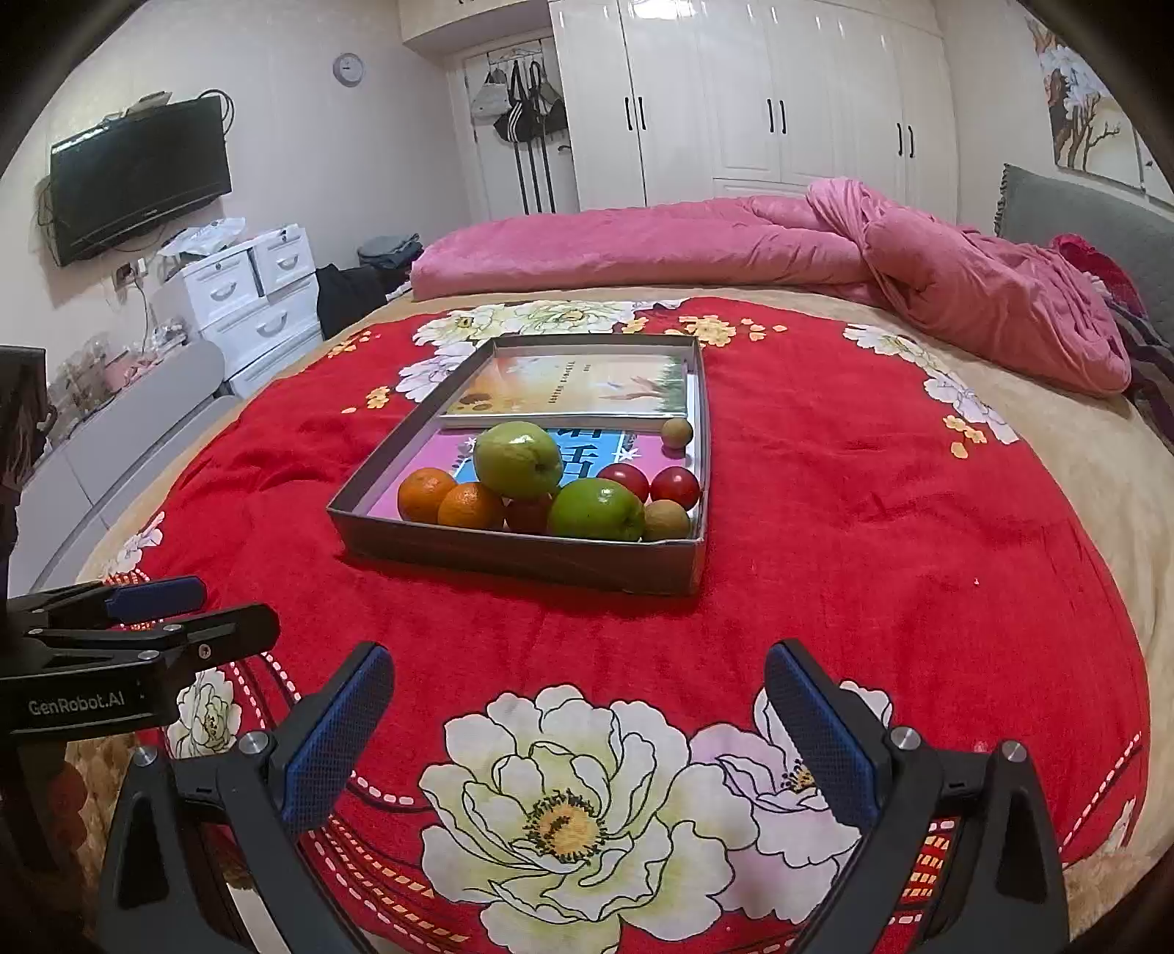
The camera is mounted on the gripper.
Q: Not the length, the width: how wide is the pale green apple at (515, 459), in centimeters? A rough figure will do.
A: 5cm or so.
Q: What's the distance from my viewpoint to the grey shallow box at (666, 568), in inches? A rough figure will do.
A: About 8in from the camera.
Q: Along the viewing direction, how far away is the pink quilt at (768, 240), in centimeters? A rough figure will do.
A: Close to 65cm.
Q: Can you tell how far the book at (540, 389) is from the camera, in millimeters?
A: The camera is 395mm from the book at (540, 389).
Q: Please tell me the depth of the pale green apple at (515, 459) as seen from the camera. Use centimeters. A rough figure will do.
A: It's about 22cm away.
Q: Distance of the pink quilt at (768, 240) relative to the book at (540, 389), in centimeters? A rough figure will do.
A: Around 59cm, point to point.
